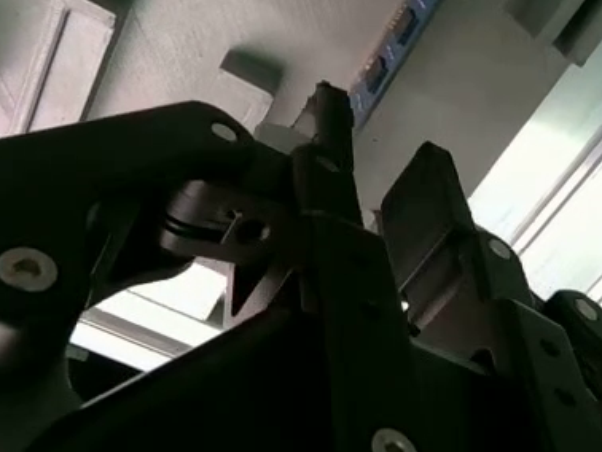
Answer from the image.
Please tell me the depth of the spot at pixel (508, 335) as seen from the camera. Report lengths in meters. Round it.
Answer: 0.10 m
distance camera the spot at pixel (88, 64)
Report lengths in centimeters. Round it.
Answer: 18 cm
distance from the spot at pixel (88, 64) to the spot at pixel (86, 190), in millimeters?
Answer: 103 mm
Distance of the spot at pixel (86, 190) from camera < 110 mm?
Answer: yes
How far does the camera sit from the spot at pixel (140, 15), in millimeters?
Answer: 178 mm
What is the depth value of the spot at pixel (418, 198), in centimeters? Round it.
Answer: 14 cm
